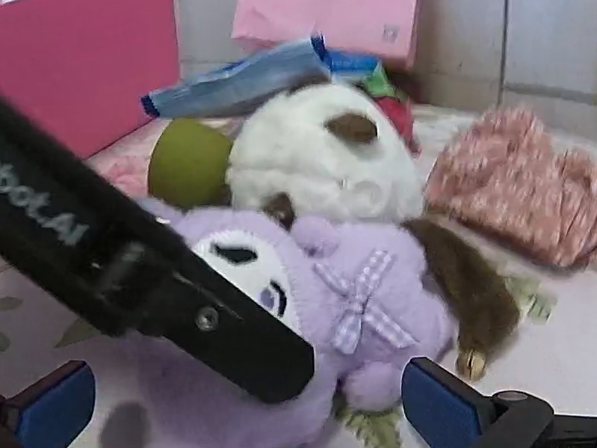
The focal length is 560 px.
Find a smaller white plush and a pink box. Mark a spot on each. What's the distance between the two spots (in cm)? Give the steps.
Smaller white plush: pixel (324, 148), depth ≈ 20.2 cm
Pink box: pixel (71, 47), depth ≈ 30.2 cm
Offset in the image plane ≈ 15.5 cm
Depth offset = 30.2 - 20.2 = 10.0 cm
Distance = √(offset in the image plane² + depth offset²) = √(15.5² + 10.0²) = 18.4 cm
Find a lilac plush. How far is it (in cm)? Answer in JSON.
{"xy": [345, 286], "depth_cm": 16.4}
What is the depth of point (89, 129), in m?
0.336
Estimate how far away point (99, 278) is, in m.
0.089
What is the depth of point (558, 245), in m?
0.211
